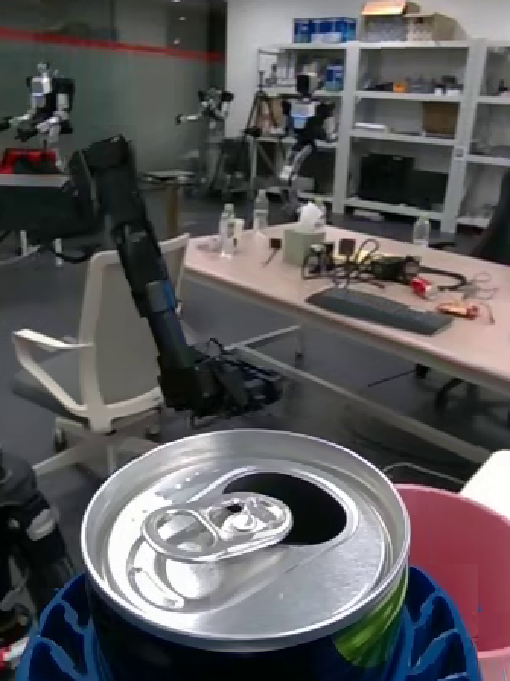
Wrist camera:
Prompt: Work out how far the pink bin at [504, 611] is from the camera's viewpoint. In m, please.
Response: 0.43 metres

Prompt: how far the surface at [477, 3] from the pink bin at [504, 611]
In m, please.
Response: 7.35 metres

Prompt: How far is the surface at [463, 576] from where the picture was taken? In m, please.
Response: 0.47 metres

Prompt: What is the distance between the camera and the surface at [49, 444]? In m, please.
Response: 2.42 metres

Prompt: Is the camera closer to the surface at [477, 3] than to the surface at [189, 31]?
Response: yep

